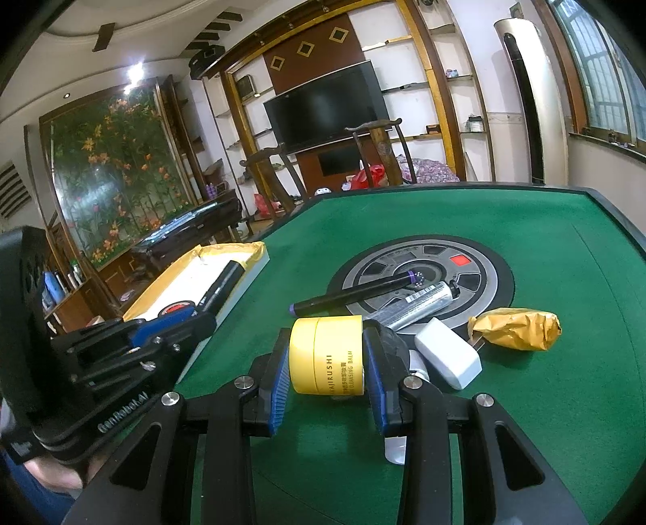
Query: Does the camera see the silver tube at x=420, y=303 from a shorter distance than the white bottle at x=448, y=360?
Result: no
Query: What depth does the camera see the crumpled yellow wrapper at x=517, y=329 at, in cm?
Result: The range from the camera to the crumpled yellow wrapper at x=517, y=329 is 12.8 cm.
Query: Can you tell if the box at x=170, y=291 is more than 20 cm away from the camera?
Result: yes
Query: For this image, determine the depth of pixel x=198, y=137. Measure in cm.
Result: The camera is separated from pixel x=198, y=137 by 276.4 cm.
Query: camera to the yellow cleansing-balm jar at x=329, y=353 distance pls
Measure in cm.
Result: The depth at the yellow cleansing-balm jar at x=329, y=353 is 10.4 cm.
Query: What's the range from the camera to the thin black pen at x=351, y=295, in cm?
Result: The picture puts the thin black pen at x=351, y=295 at a depth of 27.3 cm.
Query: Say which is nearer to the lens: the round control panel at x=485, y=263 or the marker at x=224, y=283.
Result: Between the marker at x=224, y=283 and the round control panel at x=485, y=263, the nearer to the camera turns out to be the marker.
